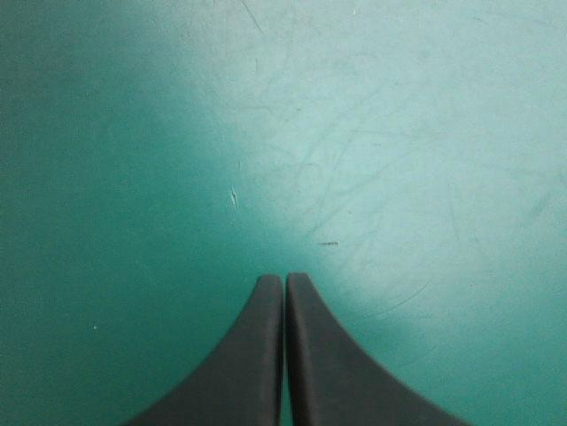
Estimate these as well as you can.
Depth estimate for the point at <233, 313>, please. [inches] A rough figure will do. 8 inches
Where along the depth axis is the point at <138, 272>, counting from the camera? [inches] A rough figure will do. 8 inches
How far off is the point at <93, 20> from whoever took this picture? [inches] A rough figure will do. 9 inches
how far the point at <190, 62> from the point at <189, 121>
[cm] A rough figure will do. 3 centimetres
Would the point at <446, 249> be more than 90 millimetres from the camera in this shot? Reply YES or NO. YES
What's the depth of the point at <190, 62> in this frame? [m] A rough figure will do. 0.23 metres
